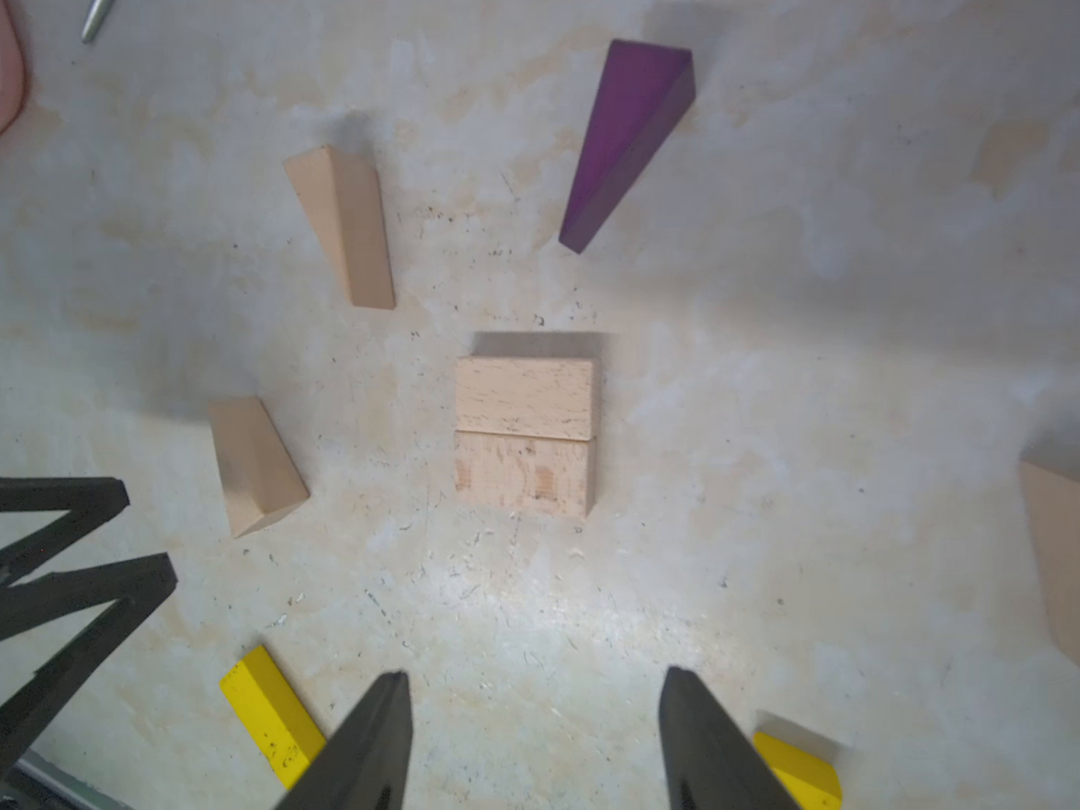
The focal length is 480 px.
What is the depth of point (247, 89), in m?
0.236
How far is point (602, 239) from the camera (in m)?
0.185
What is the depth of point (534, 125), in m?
0.188
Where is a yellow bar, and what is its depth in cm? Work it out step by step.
Pixel: (258, 690)
Endpoints: (250, 733), (299, 700)
Size in pixels = √((299 - 250)² + (733 - 700)²) = 59 px
Actual size ≈ 3.4 cm
Depth = focal length · actual size / size in pixels = 480 · 3.4 / 59 = 27.7 cm
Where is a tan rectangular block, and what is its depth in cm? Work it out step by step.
Pixel: (522, 474)
Endpoints: (455, 469), (593, 479)
Size in pixels = √((593 - 455)² + (479 - 469)²) = 138 px
Actual size ≈ 5.9 cm
Depth = focal length · actual size / size in pixels = 480 · 5.9 / 138 = 20.5 cm
